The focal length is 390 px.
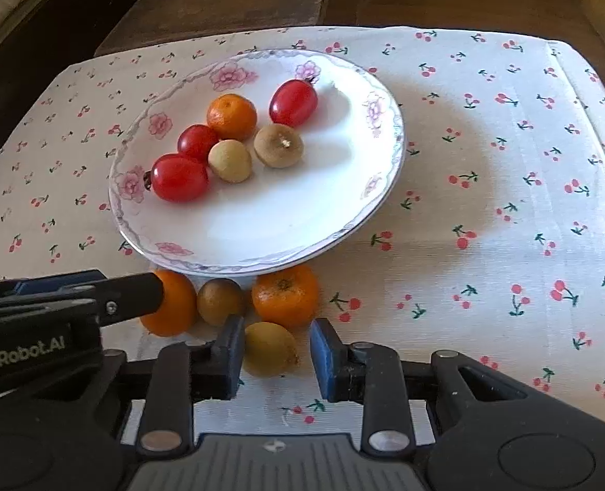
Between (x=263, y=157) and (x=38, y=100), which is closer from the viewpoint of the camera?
(x=263, y=157)

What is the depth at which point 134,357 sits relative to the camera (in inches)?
7.84

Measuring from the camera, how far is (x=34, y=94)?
0.395 meters

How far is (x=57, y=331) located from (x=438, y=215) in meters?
0.196

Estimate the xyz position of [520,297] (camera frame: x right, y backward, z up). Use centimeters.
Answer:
(11.6, -18.2, -2.8)

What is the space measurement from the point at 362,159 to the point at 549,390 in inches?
6.60

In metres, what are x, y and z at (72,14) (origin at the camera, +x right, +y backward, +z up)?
(-0.337, -0.426, 0.345)

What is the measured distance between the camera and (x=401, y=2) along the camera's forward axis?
0.746 metres

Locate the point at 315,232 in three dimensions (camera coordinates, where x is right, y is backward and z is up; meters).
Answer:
(0.007, -0.206, 0.007)

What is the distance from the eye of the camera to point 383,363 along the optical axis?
0.292 feet

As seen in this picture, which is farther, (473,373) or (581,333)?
(581,333)

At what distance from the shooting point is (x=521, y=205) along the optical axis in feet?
0.677

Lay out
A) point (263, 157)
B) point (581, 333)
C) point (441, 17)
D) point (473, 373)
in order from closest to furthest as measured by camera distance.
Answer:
point (473, 373) → point (581, 333) → point (263, 157) → point (441, 17)

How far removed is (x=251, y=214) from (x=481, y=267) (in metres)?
0.135

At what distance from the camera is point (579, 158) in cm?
21.2

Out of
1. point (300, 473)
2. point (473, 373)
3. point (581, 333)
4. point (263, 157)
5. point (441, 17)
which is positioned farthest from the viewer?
point (441, 17)

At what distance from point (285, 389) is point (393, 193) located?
127mm

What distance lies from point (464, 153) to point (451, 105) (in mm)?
46

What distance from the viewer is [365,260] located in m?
0.208

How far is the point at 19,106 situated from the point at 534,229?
547 millimetres

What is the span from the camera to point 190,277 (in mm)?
221

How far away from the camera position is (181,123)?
0.868ft

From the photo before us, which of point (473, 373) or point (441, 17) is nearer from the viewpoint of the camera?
point (473, 373)
